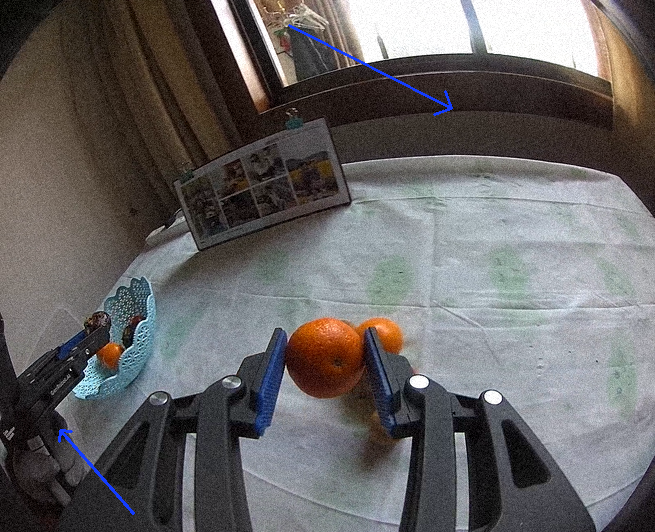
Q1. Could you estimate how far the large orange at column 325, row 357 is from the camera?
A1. Looks like 10.5 cm.

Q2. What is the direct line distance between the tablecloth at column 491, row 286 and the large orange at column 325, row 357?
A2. I'd say 17.7 cm.

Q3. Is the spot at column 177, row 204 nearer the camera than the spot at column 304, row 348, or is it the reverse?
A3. The spot at column 304, row 348 sits closer.

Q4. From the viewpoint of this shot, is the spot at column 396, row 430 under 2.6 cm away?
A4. No

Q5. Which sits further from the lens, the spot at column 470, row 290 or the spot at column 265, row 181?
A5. The spot at column 265, row 181 is more distant.

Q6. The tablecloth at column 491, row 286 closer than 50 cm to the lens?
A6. Yes

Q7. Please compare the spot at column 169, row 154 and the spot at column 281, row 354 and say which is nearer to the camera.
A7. The spot at column 281, row 354, I think.

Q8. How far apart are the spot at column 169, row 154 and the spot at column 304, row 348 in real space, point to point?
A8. Best guess: 94.1 cm.

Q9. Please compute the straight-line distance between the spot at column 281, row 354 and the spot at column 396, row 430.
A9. 6.1 cm

